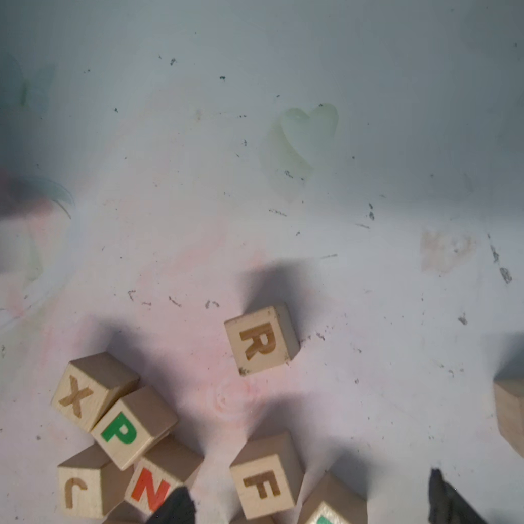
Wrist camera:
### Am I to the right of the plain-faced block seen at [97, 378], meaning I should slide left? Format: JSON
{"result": true}

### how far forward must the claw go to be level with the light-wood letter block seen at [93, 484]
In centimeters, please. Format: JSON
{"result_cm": 7.4}

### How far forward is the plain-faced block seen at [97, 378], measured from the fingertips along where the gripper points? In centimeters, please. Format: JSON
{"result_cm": 9.9}

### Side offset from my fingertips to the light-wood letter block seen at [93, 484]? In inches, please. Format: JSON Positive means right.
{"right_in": -5.0}

